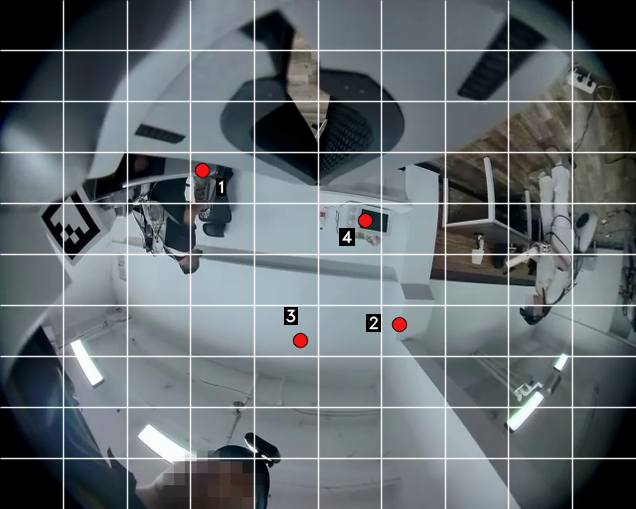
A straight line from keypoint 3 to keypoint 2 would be 118 centimeters long.
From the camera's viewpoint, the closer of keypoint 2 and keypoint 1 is keypoint 1.
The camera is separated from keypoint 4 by 122 centimeters.
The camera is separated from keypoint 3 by 169 centimeters.
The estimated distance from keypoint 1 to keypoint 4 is 122 centimeters.
